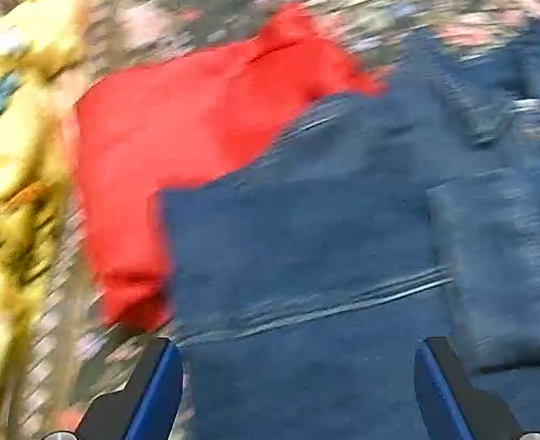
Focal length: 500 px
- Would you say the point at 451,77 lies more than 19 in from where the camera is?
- no
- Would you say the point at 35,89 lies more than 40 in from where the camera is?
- no
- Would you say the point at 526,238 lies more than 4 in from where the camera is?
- yes
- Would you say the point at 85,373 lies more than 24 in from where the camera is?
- no
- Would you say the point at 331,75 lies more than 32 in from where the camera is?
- no
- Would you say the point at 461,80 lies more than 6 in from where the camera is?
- yes
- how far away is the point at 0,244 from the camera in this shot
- 12.1 in
